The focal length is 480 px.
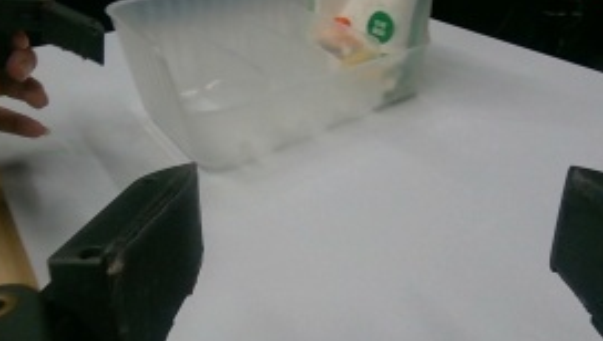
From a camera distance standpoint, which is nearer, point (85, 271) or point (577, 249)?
point (85, 271)

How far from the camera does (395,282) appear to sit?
0.254 metres

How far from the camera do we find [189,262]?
91 millimetres

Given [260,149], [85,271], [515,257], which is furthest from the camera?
[260,149]

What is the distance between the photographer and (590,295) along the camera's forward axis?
0.086 m

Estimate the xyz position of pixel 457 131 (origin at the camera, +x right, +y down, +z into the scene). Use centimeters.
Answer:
(12.4, -3.1, 37.6)

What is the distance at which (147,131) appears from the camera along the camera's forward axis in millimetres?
400

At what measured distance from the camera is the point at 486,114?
39.9 cm

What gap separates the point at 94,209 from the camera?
0.318m

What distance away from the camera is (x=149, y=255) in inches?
2.99

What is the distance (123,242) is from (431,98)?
0.390 meters

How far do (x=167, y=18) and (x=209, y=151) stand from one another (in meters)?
0.146

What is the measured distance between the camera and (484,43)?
20.90 inches

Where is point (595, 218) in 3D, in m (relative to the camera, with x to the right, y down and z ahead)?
(0.053, 0.009, 0.084)

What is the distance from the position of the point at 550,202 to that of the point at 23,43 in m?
0.349

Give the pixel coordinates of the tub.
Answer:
(238,74)

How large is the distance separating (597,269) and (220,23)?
15.78 inches

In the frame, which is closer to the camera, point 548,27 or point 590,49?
point 548,27
